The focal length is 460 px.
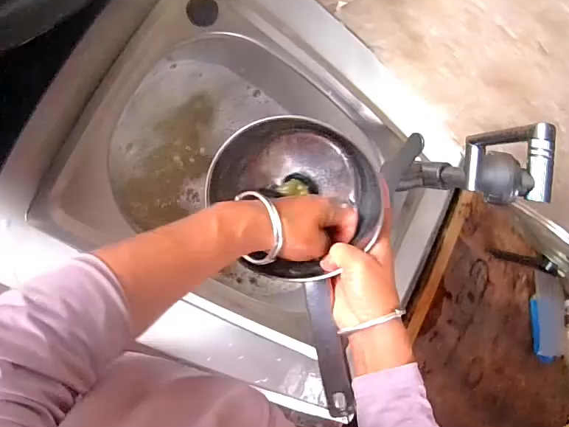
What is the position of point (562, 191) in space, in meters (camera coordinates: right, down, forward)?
(0.495, -0.057, 0.706)

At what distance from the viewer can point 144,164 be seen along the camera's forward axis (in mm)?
575

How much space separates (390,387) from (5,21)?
17.81 inches

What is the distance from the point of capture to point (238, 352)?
578 millimetres

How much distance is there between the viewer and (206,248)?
304 mm

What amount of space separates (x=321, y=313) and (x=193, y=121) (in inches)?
13.55

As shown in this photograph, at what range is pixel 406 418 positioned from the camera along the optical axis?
0.325 m

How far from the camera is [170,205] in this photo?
0.600 meters

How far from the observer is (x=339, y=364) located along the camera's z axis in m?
0.403

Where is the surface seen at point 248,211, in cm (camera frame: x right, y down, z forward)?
(-2.7, -0.2, 33.8)

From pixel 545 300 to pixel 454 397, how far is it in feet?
0.997

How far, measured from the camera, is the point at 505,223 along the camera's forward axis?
0.869m

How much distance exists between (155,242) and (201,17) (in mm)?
321

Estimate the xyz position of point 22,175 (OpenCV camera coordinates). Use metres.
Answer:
(-0.267, -0.049, 0.412)

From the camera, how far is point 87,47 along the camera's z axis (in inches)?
17.02

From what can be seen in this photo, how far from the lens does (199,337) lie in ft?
1.778

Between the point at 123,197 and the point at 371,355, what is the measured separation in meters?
0.379

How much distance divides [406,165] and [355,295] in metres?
0.273
